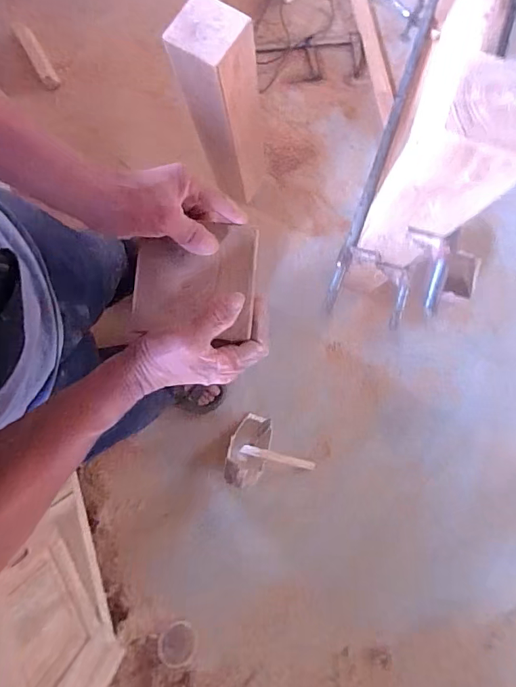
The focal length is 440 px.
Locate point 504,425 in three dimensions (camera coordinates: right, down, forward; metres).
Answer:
(0.720, 0.215, 1.288)

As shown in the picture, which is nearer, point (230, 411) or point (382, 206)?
point (382, 206)

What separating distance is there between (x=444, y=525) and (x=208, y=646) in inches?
27.10

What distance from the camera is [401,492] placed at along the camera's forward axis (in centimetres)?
126.4

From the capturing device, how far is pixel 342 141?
1.33 metres

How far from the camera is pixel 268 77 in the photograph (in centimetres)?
138.7

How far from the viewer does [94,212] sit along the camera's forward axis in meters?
0.37

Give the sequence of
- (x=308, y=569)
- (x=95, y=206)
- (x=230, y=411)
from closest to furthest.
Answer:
(x=95, y=206) < (x=308, y=569) < (x=230, y=411)

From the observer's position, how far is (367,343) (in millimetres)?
1342

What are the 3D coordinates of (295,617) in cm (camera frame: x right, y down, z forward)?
(10.8, 67.3, 127.8)

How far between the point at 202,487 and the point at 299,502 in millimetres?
281

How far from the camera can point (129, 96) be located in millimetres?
1457

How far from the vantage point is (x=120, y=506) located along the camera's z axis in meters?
1.34

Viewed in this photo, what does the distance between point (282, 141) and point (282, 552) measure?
1.21m

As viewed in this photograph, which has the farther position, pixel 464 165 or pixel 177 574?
pixel 177 574

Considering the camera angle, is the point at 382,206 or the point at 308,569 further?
the point at 308,569

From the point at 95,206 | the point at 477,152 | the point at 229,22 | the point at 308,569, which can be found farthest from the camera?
the point at 308,569

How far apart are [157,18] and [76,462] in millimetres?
1834

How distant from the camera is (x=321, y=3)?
1.41 meters

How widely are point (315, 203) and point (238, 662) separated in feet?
4.24

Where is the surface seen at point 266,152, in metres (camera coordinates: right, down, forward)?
(0.033, -0.647, 1.348)

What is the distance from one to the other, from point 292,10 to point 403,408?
4.771 feet

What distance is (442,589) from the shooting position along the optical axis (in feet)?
3.87
